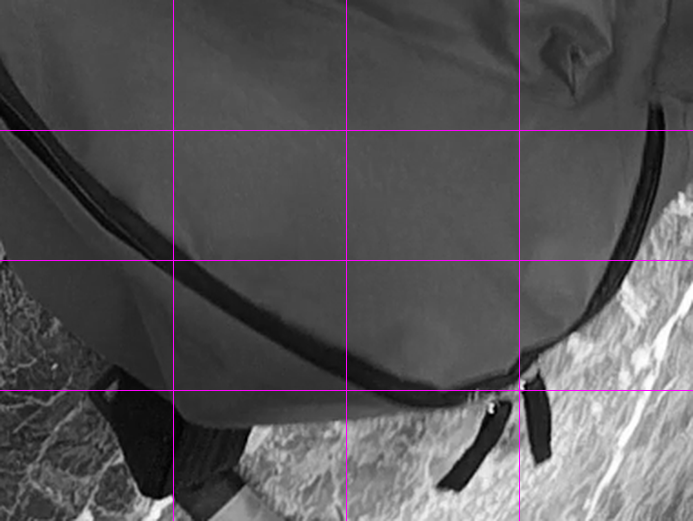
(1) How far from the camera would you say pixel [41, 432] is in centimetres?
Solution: Around 25 centimeters.
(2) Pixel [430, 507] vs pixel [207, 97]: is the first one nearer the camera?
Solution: No.
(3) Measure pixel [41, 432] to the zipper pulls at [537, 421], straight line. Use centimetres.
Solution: Around 21 centimeters.
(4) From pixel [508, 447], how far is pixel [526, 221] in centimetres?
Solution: Around 10 centimeters.
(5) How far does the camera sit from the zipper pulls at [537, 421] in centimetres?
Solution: Around 24 centimeters.
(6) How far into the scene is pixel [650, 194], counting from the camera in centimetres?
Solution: Around 25 centimeters.
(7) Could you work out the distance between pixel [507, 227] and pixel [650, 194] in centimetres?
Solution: Around 7 centimeters.
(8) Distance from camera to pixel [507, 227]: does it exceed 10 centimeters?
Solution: Yes.
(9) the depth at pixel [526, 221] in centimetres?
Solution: Around 25 centimeters.
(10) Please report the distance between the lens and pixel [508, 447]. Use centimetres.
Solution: Around 26 centimeters.
